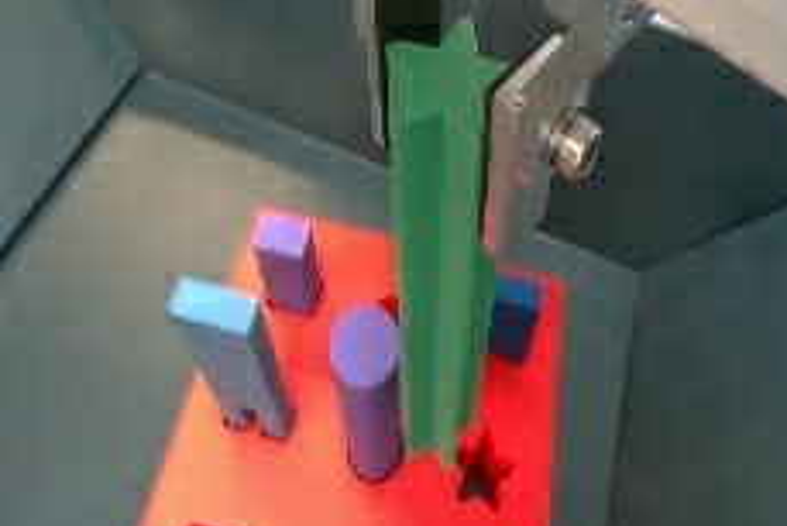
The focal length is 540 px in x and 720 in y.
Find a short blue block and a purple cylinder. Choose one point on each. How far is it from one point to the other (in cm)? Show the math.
Short blue block: pixel (228, 335), depth ≈ 25.1 cm
Purple cylinder: pixel (366, 345), depth ≈ 24.7 cm
Offset across the image ≈ 6.5 cm
Depth offset = 25.1 - 24.7 = 0.4 cm
Distance = √(offset across the image² + depth offset²) = √(6.5² + 0.4²) = 6.5 cm
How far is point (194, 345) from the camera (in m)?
0.267
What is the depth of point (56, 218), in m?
0.449
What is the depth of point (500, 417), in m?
0.342
